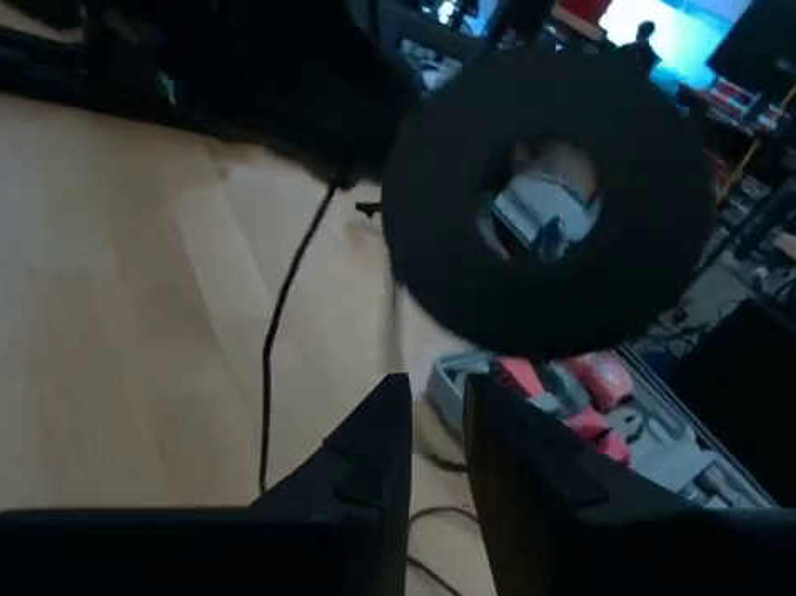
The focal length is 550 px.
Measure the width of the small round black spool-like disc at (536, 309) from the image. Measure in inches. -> Somewhere near 2.5in.
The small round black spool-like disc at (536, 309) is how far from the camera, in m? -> 0.109m.
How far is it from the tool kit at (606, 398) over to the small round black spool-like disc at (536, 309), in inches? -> About 12.3in.
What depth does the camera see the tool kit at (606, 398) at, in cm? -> Roughly 38.6cm.
